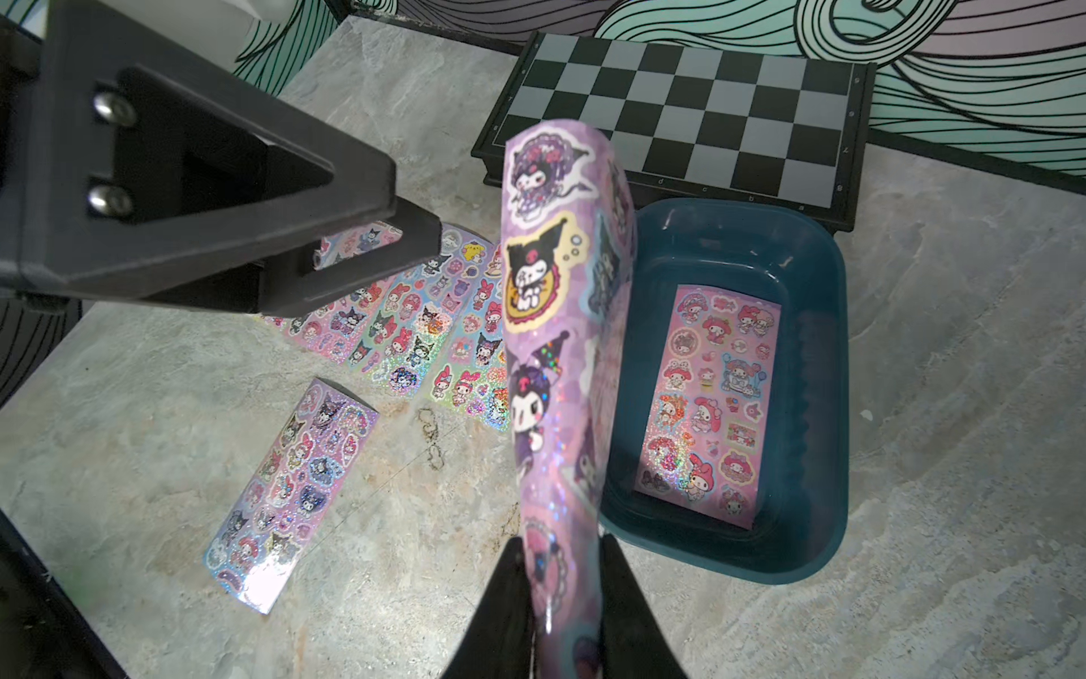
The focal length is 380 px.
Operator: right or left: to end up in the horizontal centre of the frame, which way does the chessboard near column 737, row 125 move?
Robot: left
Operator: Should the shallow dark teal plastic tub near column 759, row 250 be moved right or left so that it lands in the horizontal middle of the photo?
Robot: left
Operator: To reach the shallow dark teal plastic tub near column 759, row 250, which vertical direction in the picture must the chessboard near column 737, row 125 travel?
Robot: down
